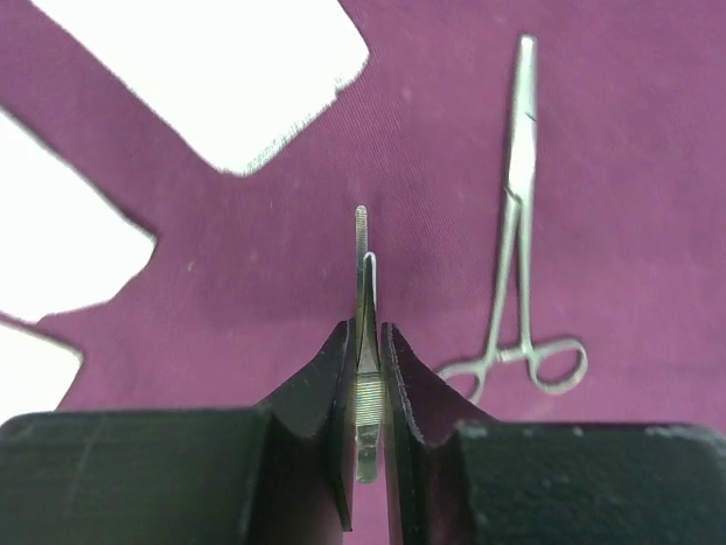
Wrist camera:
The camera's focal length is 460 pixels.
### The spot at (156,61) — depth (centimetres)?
About 10.8 centimetres

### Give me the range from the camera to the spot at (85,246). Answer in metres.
About 0.131 metres

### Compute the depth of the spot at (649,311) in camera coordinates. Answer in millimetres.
About 177 millimetres

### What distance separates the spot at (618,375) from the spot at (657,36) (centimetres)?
About 13.6 centimetres

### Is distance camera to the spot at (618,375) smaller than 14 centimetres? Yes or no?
No

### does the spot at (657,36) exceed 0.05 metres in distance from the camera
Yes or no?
Yes

